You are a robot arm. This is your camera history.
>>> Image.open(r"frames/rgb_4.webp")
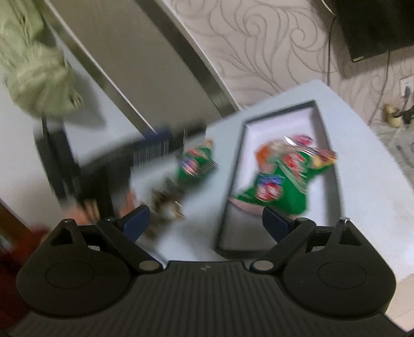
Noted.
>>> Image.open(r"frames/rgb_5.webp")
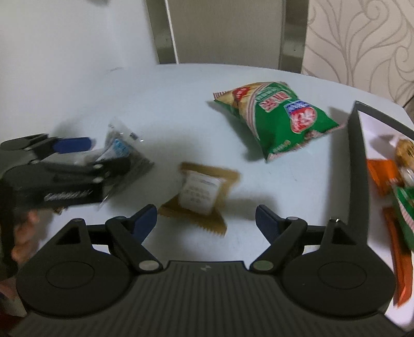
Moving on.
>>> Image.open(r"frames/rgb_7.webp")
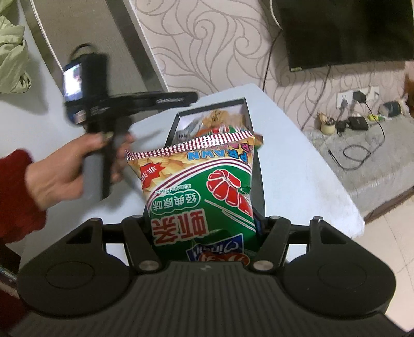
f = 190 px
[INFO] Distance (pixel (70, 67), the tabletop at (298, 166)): 37.4 centimeters
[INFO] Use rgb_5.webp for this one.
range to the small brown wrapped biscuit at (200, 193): 17.8 centimeters
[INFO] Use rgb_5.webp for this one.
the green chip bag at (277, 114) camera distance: 19.3 centimeters
